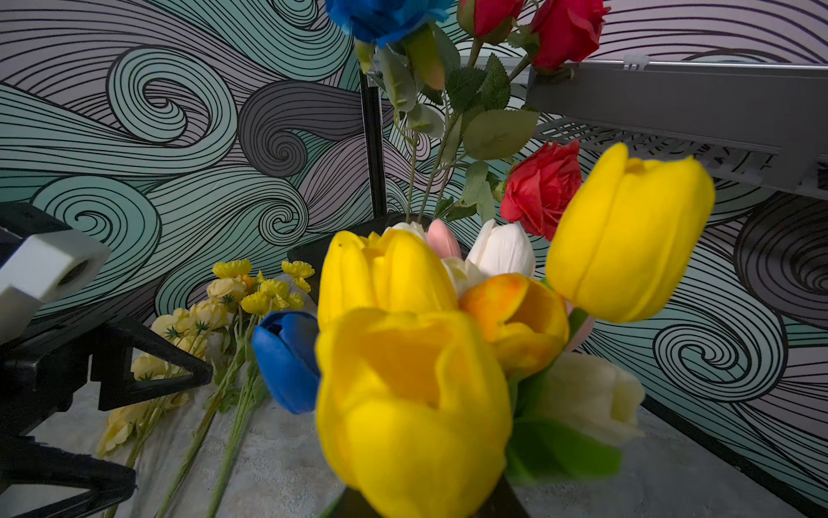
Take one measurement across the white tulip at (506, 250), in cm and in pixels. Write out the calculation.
Physical span ≈ 2.9 cm
Edge pixels: (473, 244), (534, 256)
Span in pixels = √((534 - 473)² + (256 - 244)²) = 62 px
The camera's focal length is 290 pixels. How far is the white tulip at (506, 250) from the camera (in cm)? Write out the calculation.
Depth = focal length · physical span / span in pixels = 290 · 2.9 / 62 = 13.6 cm
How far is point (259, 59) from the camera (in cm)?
51.3
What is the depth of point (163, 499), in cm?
32.9
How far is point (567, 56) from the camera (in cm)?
23.2
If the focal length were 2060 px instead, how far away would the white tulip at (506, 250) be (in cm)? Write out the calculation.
Depth = focal length · physical span / span in pixels = 2060 · 2.9 / 62 = 96.4 cm
